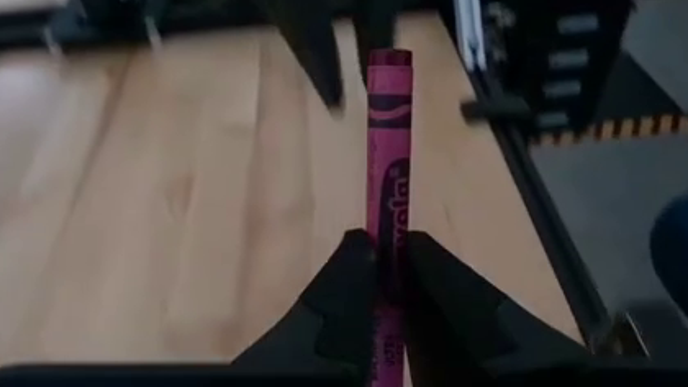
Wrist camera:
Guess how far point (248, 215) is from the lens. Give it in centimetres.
The depth is 38.6 cm.
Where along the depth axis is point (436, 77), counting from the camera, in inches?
The camera is 19.4 in from point (436, 77).
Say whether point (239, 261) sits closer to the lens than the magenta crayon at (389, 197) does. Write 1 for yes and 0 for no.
0
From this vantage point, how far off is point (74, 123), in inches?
Point (74, 123) sits about 18.7 in away.
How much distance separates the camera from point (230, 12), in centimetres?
I'd say 56.7 cm.
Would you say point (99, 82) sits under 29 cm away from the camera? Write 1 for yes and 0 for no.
0
